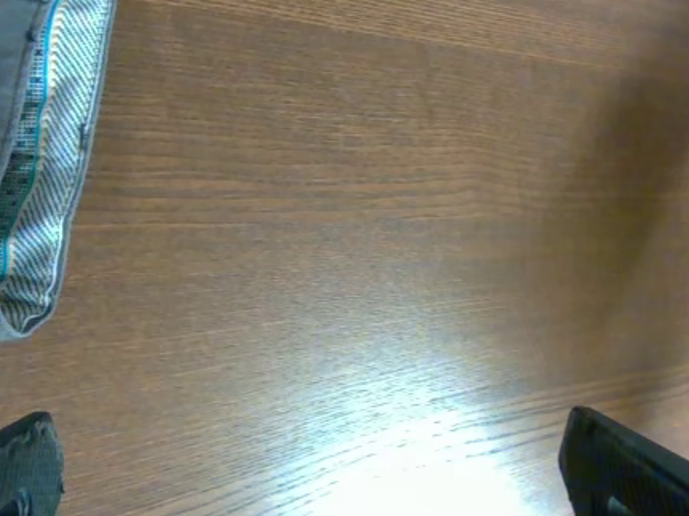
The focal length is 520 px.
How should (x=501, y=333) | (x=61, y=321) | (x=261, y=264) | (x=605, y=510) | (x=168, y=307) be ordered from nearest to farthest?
1. (x=605, y=510)
2. (x=61, y=321)
3. (x=168, y=307)
4. (x=261, y=264)
5. (x=501, y=333)

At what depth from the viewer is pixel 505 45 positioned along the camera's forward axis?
346 mm

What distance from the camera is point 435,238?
0.327 meters

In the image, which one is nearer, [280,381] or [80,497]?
[80,497]

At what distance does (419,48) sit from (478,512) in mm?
308

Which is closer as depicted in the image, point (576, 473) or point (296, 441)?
point (576, 473)

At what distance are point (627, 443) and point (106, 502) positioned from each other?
23.8 cm

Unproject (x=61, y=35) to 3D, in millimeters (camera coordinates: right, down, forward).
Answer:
(-107, -84, 189)

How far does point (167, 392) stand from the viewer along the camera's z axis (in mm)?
249

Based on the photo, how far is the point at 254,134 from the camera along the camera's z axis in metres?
0.263

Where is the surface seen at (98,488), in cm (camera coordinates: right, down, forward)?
(-11.5, 10.8, 23.6)

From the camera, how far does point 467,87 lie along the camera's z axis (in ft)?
1.088

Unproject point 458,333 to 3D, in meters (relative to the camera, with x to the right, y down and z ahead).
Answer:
(0.073, 0.049, 0.342)

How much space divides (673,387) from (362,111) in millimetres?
388

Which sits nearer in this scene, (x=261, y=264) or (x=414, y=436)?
(x=261, y=264)

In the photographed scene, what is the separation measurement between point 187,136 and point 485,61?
0.201 meters

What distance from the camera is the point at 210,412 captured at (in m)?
0.261

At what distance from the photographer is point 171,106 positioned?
9.50 inches

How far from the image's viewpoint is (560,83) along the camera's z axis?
37.5 cm

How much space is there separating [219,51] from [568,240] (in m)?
0.279

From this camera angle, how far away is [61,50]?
189 millimetres

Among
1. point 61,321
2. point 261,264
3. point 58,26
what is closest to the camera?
point 58,26
